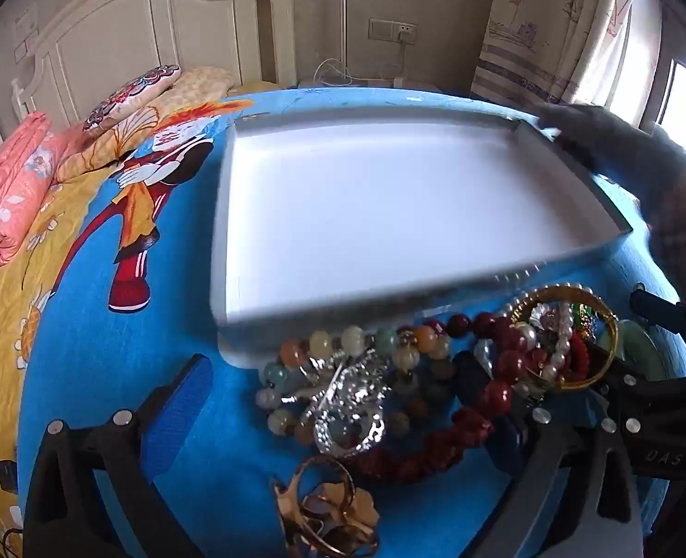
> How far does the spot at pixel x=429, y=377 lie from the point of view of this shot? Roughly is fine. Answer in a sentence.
The estimated depth of the spot at pixel x=429, y=377 from the camera is 4 inches.
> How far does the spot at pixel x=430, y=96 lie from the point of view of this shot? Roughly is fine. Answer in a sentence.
The estimated depth of the spot at pixel x=430, y=96 from the camera is 13 inches.
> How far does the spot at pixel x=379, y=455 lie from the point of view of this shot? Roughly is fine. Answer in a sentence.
The estimated depth of the spot at pixel x=379, y=455 from the camera is 3 inches.
